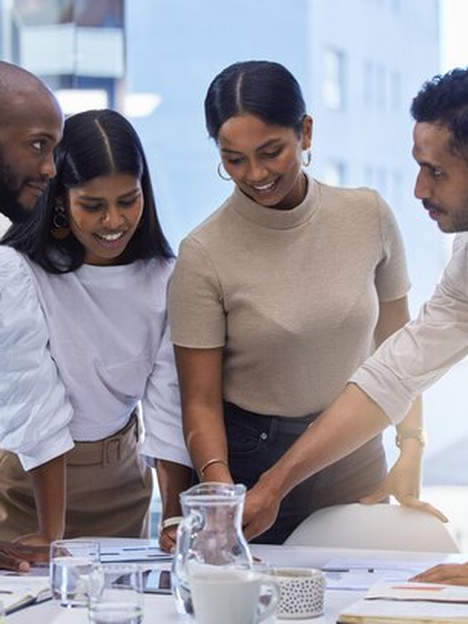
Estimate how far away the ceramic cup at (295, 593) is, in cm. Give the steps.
Endpoints: (275, 586), (326, 586)
Actual span: about 7.4 cm
Span in the image = 326 - 275 = 51 px
Focal length: about 1290 px
Depth = focal length * actual span / span in the image = 1290 * 7.4 / 51 = 187.2 cm
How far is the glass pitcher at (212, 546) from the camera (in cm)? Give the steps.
Endpoints: (198, 484), (191, 617)
Actual span: about 18.3 cm
Span in the image = sqrt((198 - 191)^2 + (617 - 484)^2) = 133 px
Depth = focal length * actual span / span in the image = 1290 * 18.3 / 133 = 177.5 cm
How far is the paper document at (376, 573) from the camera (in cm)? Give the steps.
Endpoints: (325, 564), (425, 568)
Actual span: about 17.6 cm
Span in the image = sqrt((425 - 325)^2 + (568 - 564)^2) = 100 px
Depth = focal length * actual span / span in the image = 1290 * 17.6 / 100 = 227.0 cm
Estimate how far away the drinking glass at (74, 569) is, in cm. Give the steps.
Endpoints: (74, 539), (74, 606)
Actual span: about 10.3 cm
Span in the image = 606 - 539 = 67 px
Depth = focal length * actual span / span in the image = 1290 * 10.3 / 67 = 198.3 cm
